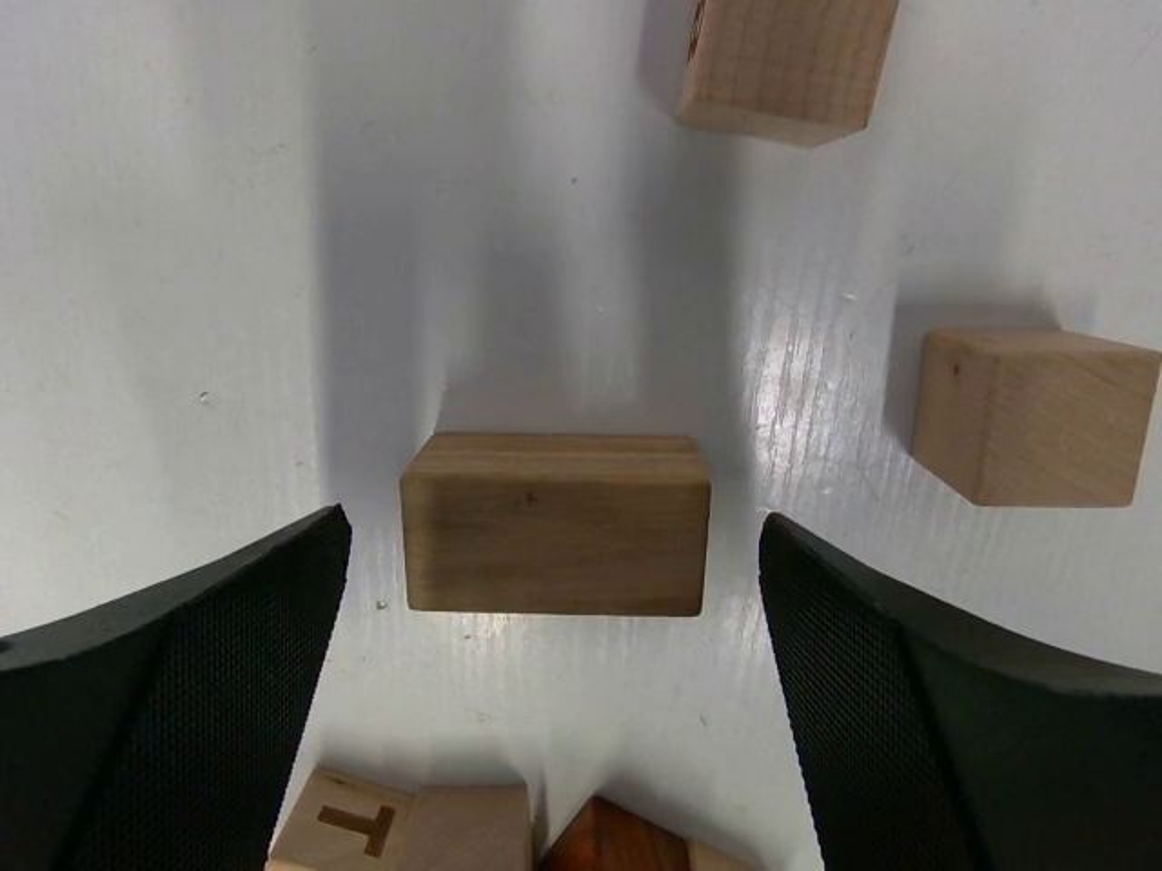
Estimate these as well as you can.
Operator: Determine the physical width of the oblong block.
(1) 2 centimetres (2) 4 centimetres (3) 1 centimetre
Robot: (2)
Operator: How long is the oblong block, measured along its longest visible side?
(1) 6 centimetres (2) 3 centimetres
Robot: (1)
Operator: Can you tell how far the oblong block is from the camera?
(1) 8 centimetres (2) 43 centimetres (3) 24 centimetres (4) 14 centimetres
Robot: (4)
